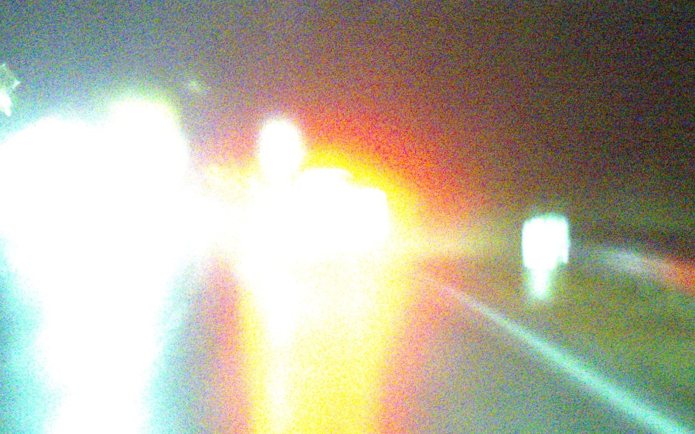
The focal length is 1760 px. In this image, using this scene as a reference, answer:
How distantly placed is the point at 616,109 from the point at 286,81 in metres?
35.2

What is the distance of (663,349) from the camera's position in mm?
16018

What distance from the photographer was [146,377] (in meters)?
14.5

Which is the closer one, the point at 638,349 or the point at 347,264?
the point at 638,349

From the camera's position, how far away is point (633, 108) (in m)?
41.5

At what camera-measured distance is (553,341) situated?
57.1ft

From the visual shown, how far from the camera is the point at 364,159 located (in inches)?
3082

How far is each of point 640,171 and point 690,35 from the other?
7225 millimetres

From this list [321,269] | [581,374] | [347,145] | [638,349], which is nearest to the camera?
[581,374]

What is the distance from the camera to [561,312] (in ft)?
69.2

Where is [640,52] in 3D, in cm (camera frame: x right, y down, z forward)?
(740, -413, 4427)

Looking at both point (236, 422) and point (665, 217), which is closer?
point (236, 422)

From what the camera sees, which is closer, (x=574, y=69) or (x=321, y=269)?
(x=321, y=269)

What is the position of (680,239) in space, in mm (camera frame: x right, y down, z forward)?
(6547, 436, 34450)

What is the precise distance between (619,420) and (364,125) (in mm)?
66965

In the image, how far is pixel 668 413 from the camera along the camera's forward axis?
39.8ft

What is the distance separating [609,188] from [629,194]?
1930 millimetres

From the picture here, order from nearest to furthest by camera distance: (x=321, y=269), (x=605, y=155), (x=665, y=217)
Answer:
(x=321, y=269)
(x=665, y=217)
(x=605, y=155)

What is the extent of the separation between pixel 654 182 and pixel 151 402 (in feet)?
93.0

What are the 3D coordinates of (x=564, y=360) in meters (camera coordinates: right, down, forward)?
(1.98, 1.30, 15.99)

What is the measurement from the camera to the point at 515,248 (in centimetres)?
2357

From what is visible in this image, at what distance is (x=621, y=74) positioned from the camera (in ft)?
144

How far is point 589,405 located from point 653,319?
289 inches
